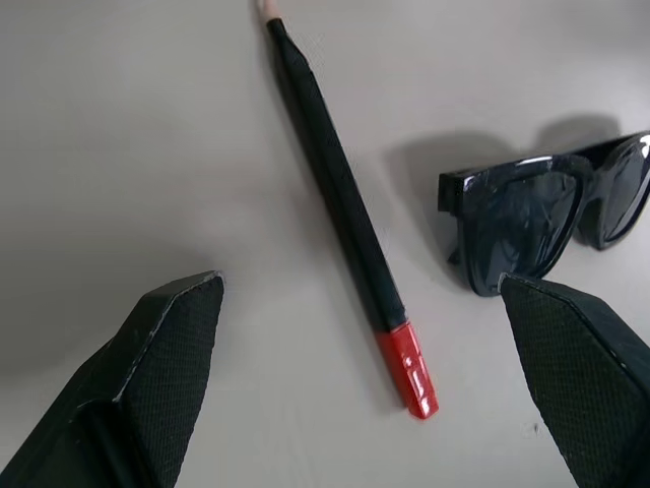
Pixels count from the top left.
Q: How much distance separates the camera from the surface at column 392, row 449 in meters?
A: 0.137 m
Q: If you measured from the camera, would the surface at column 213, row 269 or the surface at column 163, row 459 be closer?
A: the surface at column 163, row 459
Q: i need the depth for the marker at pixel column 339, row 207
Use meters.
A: 0.128 m
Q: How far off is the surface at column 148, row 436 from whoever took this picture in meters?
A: 0.063 m
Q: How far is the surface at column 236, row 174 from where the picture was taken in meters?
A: 0.116 m
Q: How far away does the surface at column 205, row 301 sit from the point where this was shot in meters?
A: 0.091 m
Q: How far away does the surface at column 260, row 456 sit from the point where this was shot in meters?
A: 0.114 m
